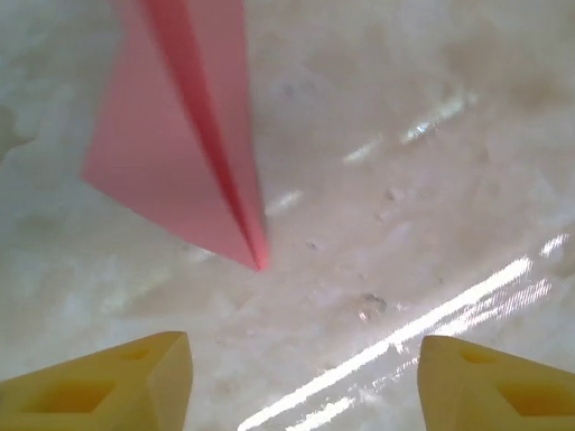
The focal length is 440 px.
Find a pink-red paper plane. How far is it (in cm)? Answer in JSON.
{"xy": [181, 112], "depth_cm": 22.4}
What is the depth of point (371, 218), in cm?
22.1
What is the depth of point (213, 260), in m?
0.226
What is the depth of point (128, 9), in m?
0.224
